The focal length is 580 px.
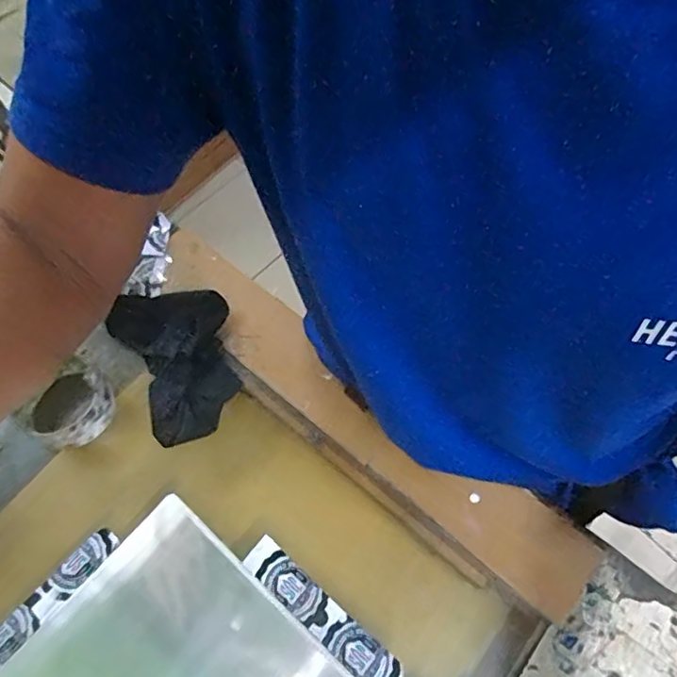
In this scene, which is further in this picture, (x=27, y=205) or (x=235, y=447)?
(x=235, y=447)

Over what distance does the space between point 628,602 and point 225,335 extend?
0.433 m

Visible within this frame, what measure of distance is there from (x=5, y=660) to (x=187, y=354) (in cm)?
28.5

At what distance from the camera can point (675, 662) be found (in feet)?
1.488

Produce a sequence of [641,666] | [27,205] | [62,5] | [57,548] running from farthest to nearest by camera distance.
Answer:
[57,548]
[641,666]
[27,205]
[62,5]

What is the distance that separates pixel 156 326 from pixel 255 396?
120 millimetres

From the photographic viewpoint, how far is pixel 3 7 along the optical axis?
130.7 cm

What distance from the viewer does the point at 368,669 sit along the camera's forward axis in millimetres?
455

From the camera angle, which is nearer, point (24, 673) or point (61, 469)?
point (24, 673)

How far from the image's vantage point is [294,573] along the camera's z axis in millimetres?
490

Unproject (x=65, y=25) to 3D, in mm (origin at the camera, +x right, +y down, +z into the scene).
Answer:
(-119, -137, 251)

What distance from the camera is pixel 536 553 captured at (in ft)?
1.622

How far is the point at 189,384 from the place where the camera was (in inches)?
21.32

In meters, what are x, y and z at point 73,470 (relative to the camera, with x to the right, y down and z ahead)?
(-0.261, 0.129, 0.566)

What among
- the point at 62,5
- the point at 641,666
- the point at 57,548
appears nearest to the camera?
the point at 62,5

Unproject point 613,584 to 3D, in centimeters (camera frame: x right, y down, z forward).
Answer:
(23.0, 20.6, 48.2)

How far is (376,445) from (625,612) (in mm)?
244

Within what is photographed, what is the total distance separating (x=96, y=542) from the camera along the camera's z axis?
498 mm

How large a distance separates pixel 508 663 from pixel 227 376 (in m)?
0.344

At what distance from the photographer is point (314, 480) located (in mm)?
533

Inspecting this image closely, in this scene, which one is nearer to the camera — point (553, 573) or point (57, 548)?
point (553, 573)

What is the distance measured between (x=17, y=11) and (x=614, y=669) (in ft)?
5.386

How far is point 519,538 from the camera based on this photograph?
1.646ft
